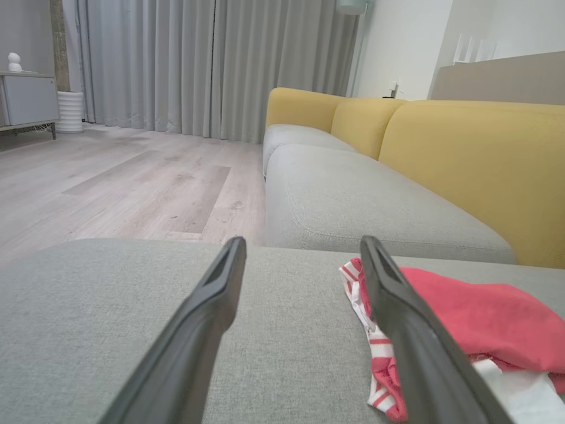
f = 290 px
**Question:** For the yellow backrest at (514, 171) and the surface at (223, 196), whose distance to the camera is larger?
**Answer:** surface at (223, 196)

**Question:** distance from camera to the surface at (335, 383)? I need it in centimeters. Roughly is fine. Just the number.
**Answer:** 20

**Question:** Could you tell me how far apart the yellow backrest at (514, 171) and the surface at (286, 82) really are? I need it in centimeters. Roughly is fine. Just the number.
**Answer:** 312

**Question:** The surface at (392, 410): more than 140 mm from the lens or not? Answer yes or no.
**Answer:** Yes

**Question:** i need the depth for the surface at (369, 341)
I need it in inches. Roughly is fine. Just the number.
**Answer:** 9

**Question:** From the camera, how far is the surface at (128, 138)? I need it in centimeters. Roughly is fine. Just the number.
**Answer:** 292

